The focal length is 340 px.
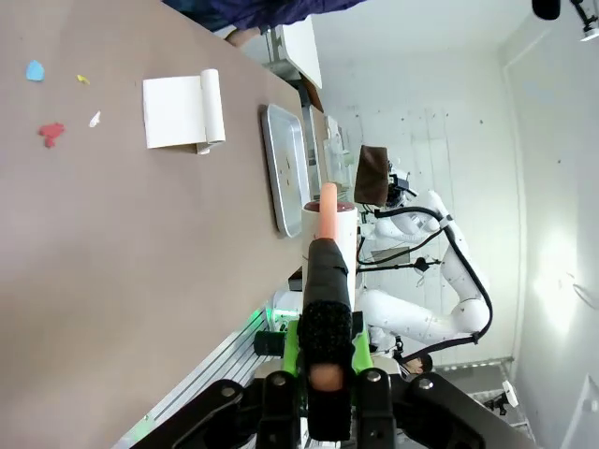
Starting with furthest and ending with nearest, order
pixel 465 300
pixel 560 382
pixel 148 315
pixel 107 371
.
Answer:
pixel 560 382
pixel 465 300
pixel 148 315
pixel 107 371

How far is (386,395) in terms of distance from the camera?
0.087 m

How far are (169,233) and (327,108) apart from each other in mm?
3521

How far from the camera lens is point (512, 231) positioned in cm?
326.7

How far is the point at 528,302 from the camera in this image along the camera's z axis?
3.110 metres

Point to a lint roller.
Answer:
[328, 213]

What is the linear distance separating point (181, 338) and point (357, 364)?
420mm

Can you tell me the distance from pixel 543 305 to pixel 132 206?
142.18 inches

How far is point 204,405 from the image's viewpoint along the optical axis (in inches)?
3.37

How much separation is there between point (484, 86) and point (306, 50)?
269.8cm

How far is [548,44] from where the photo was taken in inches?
75.06

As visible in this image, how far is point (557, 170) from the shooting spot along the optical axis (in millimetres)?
2288

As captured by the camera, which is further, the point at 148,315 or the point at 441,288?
the point at 441,288

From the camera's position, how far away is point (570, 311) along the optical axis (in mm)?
2145

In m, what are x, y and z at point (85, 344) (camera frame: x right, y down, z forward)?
(-0.228, 0.123, 0.298)

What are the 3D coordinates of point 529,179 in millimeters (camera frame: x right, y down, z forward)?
(2358, -519, 2912)

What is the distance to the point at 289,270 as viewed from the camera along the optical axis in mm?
940

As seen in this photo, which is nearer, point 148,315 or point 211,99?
point 148,315
